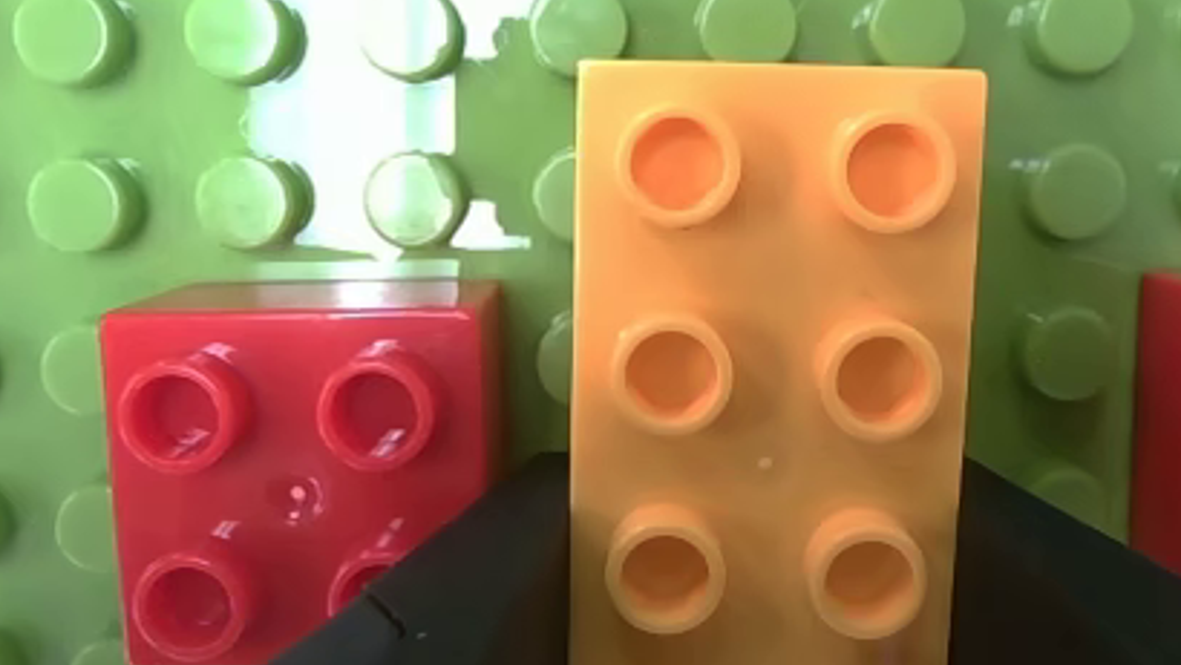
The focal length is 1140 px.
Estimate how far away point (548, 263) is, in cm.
11.4
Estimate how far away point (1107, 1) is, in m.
0.11
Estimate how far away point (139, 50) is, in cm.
11.1
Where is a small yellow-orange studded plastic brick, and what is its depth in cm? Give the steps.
Pixel: (773, 436)
Edge pixels: (571, 441), (963, 451)
Apparent size = √((963 - 571)² + (451 - 441)²) = 392 px
Physical size ≈ 3.2 cm
Distance = focal length · physical size / apparent size = 1140 · 3.2 / 392 = 9.3 cm
